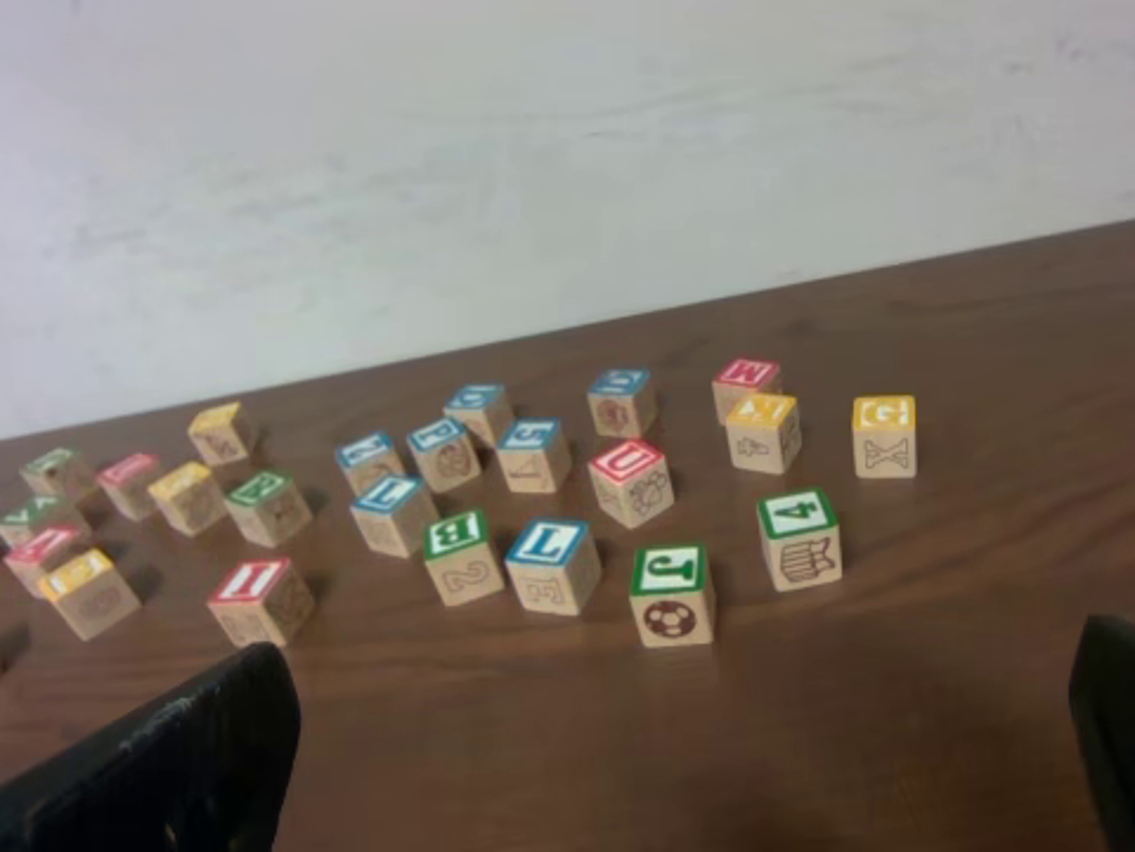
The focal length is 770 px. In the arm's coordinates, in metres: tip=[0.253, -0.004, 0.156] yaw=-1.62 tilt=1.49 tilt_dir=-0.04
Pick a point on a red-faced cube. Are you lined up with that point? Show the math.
Red-faced cube: pixel (632, 476)
Going straight down, the gripper lands: below the image
Offset right in the image ≈ -0.042 m
Offset up in the image ≈ 0.254 m
Image right, in the arm's axes = (cos(yaw), sin(yaw)) = (cos(-1.62), sin(-1.62)) = (-0.049, -0.999)
Image up, in the arm's axes = (-sin(yaw), cos(yaw)) = (0.999, -0.049)
Move = offset right × image right + offset up × image up = -0.042 × (-0.049, -0.999) + 0.254 × (0.999, -0.049) = (0.256, 0.030) m
Target = tip + move = (0.253, -0.004) + (0.256, 0.030) = (0.509, 0.026) m
Length of the move = √(0.256² + 0.030²) = 0.258 m
Lined up (within 0.02 m)? 0.258 ≥ 0.02, so no
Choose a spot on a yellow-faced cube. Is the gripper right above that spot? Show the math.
Yellow-faced cube: pixel (762, 429)
Going straight down, the gripper lands: below the image
Offset right in the image ≈ 0.026 m
Offset up in the image ≈ 0.280 m
Image right, in the arm's axes = (cos(yaw), sin(yaw)) = (cos(-1.62), sin(-1.62)) = (-0.049, -0.999)
Image up, in the arm's axes = (-sin(yaw), cos(yaw)) = (0.999, -0.049)
Move = offset right × image right + offset up × image up = 0.026 × (-0.049, -0.999) + 0.280 × (0.999, -0.049) = (0.278, -0.040) m
Target = tip + move = (0.253, -0.004) + (0.278, -0.040) = (0.531, -0.044) m
Length of the move = √(0.278² + (-0.040)²) = 0.281 m
Lined up (within 0.02 m)? 0.281 ≥ 0.02, so no
